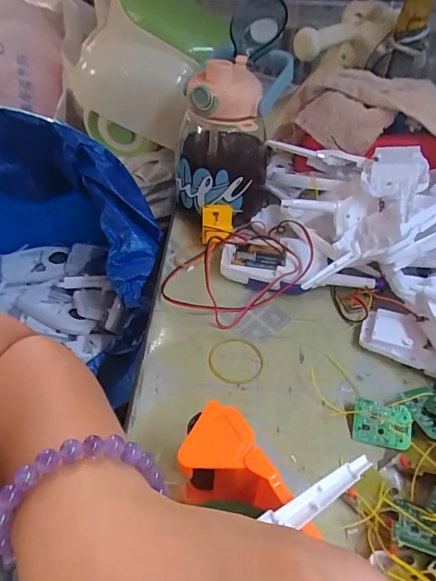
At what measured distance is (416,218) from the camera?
1.238 feet

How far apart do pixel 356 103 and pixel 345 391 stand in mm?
330

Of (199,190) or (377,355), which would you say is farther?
(199,190)

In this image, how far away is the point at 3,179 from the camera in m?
0.540

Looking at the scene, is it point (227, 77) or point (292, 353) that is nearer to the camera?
point (292, 353)

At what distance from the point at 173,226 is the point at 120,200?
0.231 feet

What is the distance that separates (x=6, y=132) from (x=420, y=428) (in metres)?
0.512

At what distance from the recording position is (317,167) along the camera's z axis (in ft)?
1.738

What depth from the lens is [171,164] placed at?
2.335ft

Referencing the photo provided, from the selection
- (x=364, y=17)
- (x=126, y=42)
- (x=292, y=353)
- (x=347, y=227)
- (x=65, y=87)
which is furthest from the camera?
(x=65, y=87)

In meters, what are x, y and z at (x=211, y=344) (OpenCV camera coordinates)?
(-0.006, 0.050, 0.383)

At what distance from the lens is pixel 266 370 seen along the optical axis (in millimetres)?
365

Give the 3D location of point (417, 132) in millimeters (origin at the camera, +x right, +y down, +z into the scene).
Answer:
(240, -190, 499)

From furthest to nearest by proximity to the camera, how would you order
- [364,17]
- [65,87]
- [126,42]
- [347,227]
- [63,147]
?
[65,87], [126,42], [364,17], [63,147], [347,227]

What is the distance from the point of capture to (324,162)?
0.514m

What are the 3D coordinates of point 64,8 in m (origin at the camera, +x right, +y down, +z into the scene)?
(-0.498, -0.916, 1.348)

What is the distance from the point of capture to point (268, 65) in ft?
1.684

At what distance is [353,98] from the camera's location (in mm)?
479

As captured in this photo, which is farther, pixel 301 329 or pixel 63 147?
pixel 63 147

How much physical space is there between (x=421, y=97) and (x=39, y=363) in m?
0.510

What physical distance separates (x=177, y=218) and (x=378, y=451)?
1.138 feet

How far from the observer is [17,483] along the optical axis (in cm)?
15.0

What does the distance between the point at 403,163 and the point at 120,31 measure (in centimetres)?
47.5
